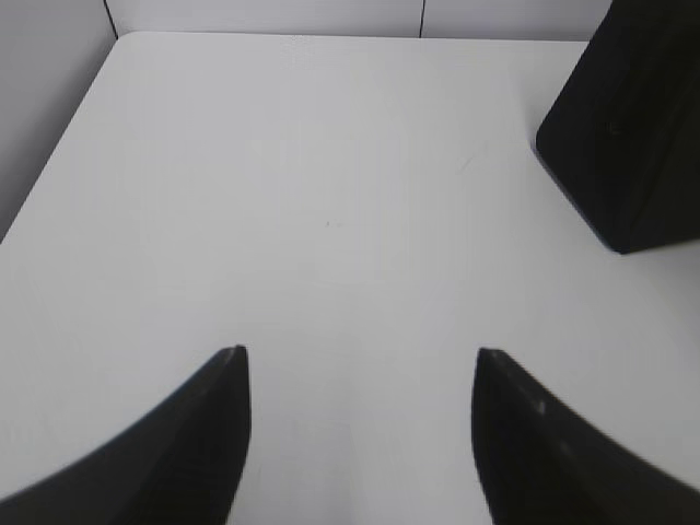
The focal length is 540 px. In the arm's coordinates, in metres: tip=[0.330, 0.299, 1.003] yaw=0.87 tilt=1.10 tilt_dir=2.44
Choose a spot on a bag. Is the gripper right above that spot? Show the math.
Bag: at (634, 130)
Going straight down, the gripper lands: below the picture
Gap right in the picture ~ 0.216 m
Gap up in the picture ~ 0.293 m
Picture right, in the arm's axes = (cos(yaw), sin(yaw)) = (cos(0.87), sin(0.87)) = (0.645, 0.764)
Picture up, in the arm's axes = (-sin(yaw), cos(yaw)) = (-0.764, 0.645)
Move = gap right * picture right + gap up * picture up = 0.216 * (0.645, 0.764) + 0.293 * (-0.764, 0.645) = (-0.085, 0.354) m
Goal = tip + move = (0.330, 0.299) + (-0.085, 0.354) = (0.245, 0.653) m
Distance to move = sqrt((-0.085)**2 + 0.354**2) = 0.364 m
Lined up (within 0.02 m)? 0.364 >= 0.02, so no
